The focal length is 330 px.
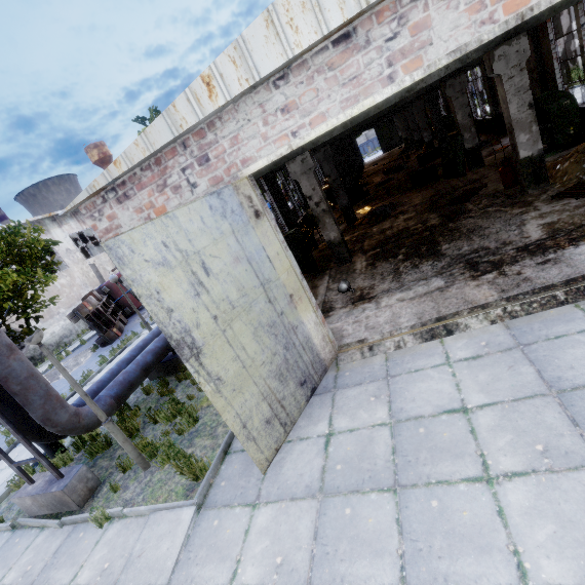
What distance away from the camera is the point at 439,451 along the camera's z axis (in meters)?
4.02

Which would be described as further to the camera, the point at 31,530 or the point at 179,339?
the point at 31,530

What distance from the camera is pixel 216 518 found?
4652mm

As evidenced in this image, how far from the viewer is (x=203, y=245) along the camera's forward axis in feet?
15.3

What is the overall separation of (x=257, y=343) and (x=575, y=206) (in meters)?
8.05

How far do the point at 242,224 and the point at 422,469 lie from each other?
4240mm

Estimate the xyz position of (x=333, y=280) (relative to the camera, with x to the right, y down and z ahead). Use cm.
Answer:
(133, -39, 1085)

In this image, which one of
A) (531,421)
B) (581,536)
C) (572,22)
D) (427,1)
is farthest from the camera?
(572,22)

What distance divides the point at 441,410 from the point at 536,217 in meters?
6.36

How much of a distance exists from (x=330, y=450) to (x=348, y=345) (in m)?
2.51

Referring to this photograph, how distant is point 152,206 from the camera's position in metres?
6.25

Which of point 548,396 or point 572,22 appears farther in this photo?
point 572,22

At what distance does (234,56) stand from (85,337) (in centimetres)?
2762

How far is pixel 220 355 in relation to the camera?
457cm

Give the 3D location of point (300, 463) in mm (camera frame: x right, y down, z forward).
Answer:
(114, 2543, 4845)

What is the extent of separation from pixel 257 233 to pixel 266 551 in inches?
175

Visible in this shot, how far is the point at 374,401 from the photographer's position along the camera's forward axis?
5266 mm

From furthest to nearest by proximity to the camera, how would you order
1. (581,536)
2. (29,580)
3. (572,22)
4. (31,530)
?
(572,22) > (31,530) > (29,580) > (581,536)

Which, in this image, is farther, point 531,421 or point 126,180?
point 126,180

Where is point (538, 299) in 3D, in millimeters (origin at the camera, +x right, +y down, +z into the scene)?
(4095, 110, 5498)

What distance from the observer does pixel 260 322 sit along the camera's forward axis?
525 cm

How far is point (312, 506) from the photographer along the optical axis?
4.14m

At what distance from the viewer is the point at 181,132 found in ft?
17.4
